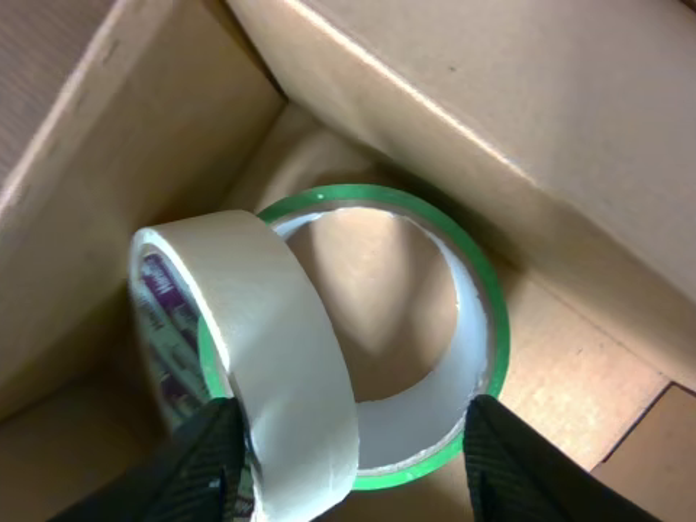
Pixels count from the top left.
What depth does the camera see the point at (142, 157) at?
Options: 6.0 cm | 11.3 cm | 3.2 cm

11.3 cm

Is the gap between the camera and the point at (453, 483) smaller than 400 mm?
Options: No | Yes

Yes

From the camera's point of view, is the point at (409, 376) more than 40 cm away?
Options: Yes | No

No

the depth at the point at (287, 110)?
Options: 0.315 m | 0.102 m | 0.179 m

0.179 m

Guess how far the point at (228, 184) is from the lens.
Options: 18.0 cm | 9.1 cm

18.0 cm

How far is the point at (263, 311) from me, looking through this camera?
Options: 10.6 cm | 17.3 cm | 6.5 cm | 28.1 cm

10.6 cm

